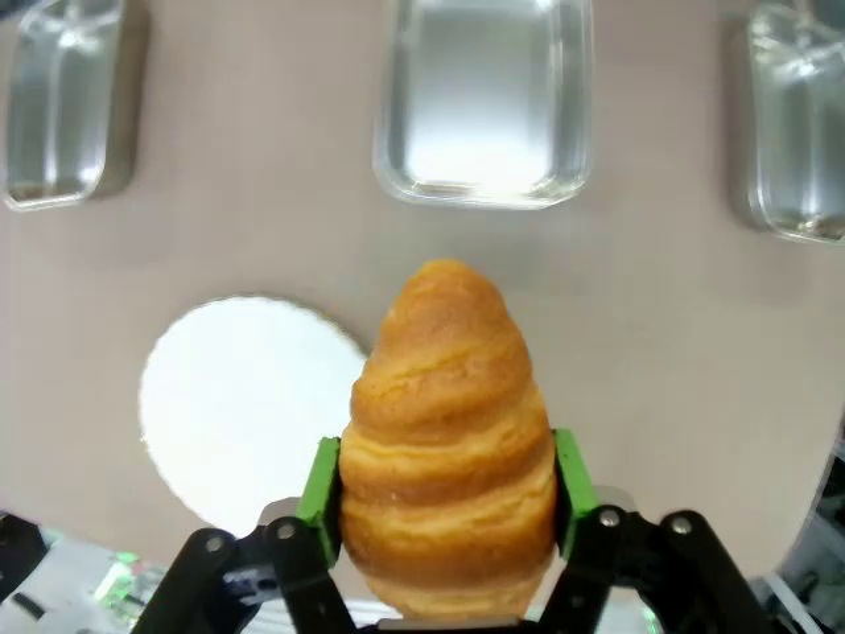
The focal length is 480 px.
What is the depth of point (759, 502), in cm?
38.3
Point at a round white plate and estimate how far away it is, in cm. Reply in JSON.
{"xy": [247, 379], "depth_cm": 35.8}
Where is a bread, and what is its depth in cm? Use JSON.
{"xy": [446, 445], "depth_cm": 11.8}
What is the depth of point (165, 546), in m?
0.419
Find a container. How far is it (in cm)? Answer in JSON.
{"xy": [790, 175], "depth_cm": 31.4}
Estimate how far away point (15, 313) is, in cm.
36.5
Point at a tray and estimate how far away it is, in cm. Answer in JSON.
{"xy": [482, 124], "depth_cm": 31.9}
